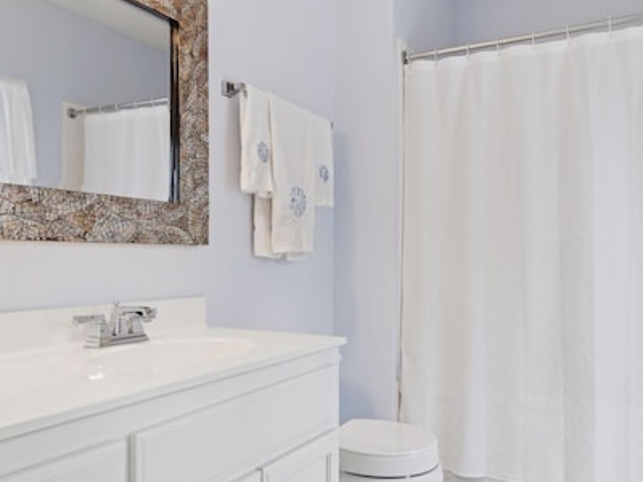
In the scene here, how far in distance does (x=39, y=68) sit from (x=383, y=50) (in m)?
1.42

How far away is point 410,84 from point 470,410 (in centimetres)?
139

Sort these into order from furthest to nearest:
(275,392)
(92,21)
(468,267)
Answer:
(468,267) → (92,21) → (275,392)

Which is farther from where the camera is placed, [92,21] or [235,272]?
[235,272]

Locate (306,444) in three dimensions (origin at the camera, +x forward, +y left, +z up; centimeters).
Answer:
(128, 3, -48)

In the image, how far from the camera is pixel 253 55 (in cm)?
197

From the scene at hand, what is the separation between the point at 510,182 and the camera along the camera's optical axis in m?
2.15

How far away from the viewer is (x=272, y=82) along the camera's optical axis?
206 centimetres

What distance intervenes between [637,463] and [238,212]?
1.67 m

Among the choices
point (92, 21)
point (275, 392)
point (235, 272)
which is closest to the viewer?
point (275, 392)

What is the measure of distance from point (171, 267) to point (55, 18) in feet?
2.23

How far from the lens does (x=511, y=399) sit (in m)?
2.11

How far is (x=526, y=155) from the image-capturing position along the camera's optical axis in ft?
6.93

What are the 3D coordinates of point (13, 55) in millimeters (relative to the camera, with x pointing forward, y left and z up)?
(1277, 665, 402)

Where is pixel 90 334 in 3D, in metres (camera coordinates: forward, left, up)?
(1.32, 0.53, -0.22)

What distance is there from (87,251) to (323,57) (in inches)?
55.2

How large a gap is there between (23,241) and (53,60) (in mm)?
434

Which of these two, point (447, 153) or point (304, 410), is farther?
point (447, 153)

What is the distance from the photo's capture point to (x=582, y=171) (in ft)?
6.56

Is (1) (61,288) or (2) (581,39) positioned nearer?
(1) (61,288)

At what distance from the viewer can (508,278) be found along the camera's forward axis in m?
2.14

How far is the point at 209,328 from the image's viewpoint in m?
1.67

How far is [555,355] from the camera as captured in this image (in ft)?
6.67
